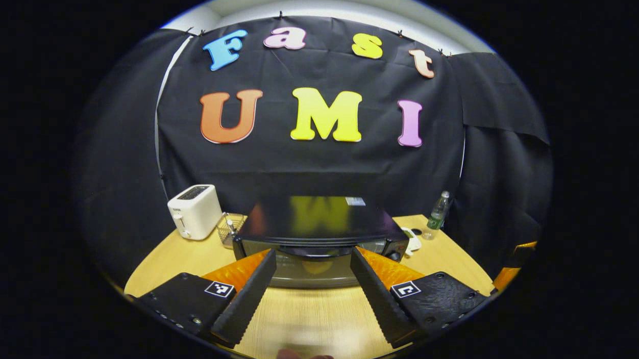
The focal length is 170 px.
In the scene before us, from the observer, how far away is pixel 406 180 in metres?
0.75

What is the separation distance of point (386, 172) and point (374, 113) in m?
0.32

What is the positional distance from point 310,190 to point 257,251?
49.7cm

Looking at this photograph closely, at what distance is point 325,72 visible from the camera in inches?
24.11

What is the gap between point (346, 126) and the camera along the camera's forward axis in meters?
0.69

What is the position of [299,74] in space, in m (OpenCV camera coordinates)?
(-0.091, -0.550, 0.599)

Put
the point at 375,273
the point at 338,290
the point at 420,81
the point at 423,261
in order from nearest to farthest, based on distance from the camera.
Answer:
the point at 375,273, the point at 338,290, the point at 423,261, the point at 420,81

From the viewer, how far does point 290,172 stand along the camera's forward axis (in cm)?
68.8

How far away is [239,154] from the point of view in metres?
0.63

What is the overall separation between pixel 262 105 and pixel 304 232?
0.63 m

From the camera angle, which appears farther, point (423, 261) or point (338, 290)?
point (423, 261)

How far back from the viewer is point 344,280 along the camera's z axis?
27.5cm

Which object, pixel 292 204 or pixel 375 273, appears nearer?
pixel 375 273

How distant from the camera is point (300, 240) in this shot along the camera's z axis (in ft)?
0.77

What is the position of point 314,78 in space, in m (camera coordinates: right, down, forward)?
(-0.021, -0.529, 0.616)

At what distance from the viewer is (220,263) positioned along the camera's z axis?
12.58 inches

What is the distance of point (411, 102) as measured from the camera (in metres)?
0.65

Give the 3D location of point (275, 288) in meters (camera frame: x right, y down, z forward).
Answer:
(-0.097, 0.275, 0.277)

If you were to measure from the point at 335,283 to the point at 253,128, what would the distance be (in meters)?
0.68

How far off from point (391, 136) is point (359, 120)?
17.9cm

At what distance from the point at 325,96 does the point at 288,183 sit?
47.5cm

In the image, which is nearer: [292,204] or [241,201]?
[292,204]

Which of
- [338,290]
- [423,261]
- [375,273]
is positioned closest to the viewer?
[375,273]
